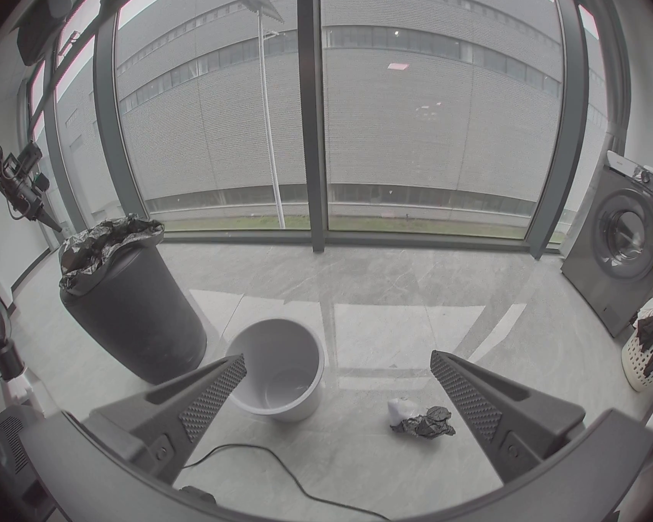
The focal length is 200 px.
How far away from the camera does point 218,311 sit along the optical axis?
0.781m

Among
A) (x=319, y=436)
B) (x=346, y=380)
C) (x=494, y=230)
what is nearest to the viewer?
(x=319, y=436)

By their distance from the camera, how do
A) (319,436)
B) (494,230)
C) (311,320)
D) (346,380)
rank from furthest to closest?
(494,230)
(311,320)
(346,380)
(319,436)

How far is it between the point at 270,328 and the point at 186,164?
3.674 ft

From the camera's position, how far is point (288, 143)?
0.881 m

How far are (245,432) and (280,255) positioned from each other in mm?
815

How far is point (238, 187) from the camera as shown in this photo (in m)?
1.038

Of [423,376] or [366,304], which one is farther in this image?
[366,304]

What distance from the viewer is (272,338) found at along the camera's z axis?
51.5 cm

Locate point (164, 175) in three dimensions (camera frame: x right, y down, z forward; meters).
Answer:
(-1.054, -0.545, 1.015)

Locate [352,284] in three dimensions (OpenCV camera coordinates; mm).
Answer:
(108, 104, 845)

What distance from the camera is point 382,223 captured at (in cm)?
107.5

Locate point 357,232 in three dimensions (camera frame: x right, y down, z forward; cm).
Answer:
(17.2, -16.3, 111.2)

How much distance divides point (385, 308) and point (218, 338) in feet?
2.115

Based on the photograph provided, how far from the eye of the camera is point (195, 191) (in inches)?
42.07

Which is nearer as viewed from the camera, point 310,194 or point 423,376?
point 423,376

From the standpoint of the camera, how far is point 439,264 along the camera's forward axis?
895 millimetres

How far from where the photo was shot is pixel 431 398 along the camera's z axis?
45.6cm

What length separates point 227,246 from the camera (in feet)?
3.837

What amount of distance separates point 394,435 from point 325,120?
1192 millimetres

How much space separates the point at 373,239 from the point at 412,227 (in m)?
0.247

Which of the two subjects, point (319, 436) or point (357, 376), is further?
point (357, 376)

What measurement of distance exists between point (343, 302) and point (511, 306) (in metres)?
0.743
